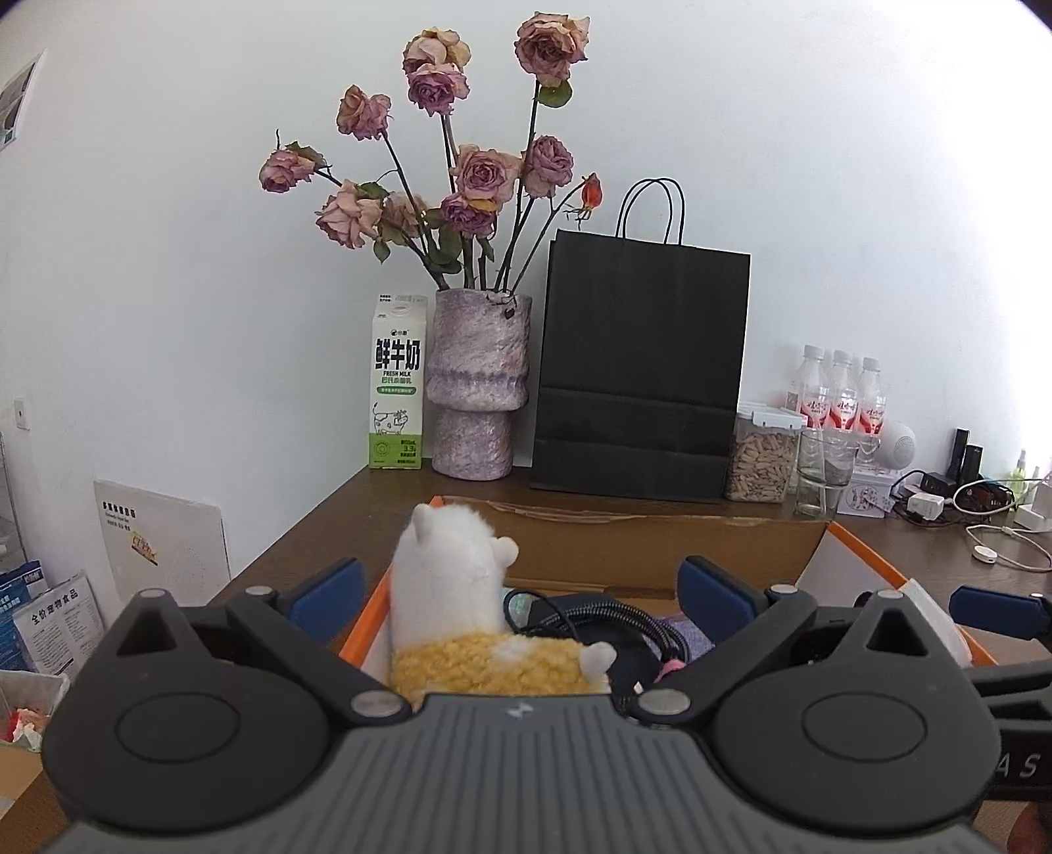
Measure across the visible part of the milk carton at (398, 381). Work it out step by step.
Real size ≈ 7.0 cm
Edge pixels: (370, 381), (423, 382)
Size in pixels = √((423 - 370)² + (382 - 381)²) = 53 px
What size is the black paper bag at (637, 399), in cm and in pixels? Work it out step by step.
Real size ≈ 32.7 cm
Edge pixels: (629, 497), (652, 242)
Size in pixels = √((652 - 629)² + (497 - 242)²) = 256 px
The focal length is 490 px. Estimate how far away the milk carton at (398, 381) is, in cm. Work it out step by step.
Depth = focal length · real size / size in pixels = 490 · 7.0 / 53 = 64.7 cm
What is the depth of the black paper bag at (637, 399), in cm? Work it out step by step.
Depth = focal length · real size / size in pixels = 490 · 32.7 / 256 = 62.6 cm
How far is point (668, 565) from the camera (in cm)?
37.0
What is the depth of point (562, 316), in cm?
58.8
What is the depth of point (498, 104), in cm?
62.3
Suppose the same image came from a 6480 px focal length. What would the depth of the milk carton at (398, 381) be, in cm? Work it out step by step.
Depth = focal length · real size / size in pixels = 6480 · 7.0 / 53 = 855.8 cm
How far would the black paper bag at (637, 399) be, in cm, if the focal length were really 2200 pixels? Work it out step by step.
Depth = focal length · real size / size in pixels = 2200 · 32.7 / 256 = 281.0 cm
